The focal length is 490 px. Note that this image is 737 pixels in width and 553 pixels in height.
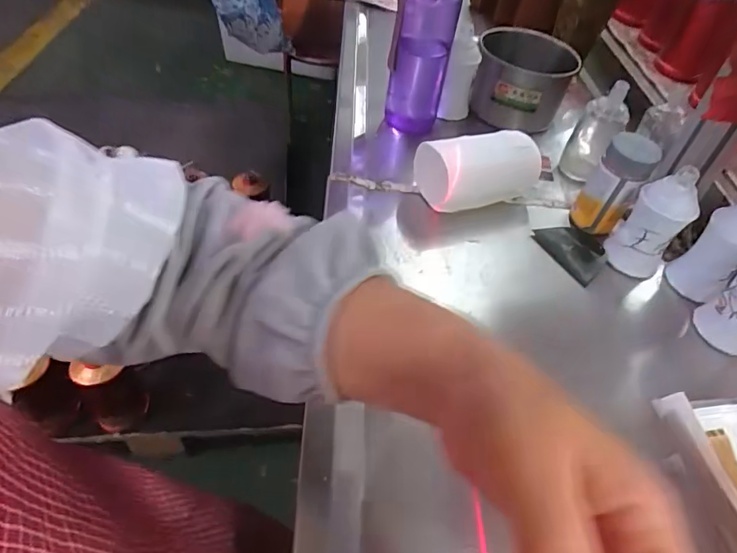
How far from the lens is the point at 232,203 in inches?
11.47

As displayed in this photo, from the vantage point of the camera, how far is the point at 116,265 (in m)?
0.241

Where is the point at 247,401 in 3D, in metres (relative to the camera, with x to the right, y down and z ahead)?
(-0.241, 0.249, 1.010)

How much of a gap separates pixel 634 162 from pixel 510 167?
5.02 inches

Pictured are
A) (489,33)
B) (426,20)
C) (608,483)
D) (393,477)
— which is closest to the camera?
(608,483)

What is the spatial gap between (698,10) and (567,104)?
0.274m

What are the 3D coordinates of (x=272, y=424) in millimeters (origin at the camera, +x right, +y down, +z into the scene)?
(-187, 289, 987)

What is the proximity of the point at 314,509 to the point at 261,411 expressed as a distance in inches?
24.67

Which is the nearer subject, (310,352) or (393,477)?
(310,352)

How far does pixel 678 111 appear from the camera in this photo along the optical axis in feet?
1.873

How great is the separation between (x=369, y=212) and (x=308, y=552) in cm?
34.1

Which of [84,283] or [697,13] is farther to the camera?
[697,13]

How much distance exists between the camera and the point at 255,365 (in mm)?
259

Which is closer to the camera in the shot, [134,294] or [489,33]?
[134,294]

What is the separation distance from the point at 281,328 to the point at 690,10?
0.955 m

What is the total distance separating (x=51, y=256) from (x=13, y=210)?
0.92 inches

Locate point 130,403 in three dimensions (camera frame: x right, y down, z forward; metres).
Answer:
(-0.456, 0.244, 0.975)

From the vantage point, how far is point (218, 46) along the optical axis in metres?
2.064

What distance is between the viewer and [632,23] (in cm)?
91.0

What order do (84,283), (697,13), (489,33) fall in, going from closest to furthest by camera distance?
(84,283) → (489,33) → (697,13)

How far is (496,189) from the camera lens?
0.590 m

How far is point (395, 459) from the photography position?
0.408m

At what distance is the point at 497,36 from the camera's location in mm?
714
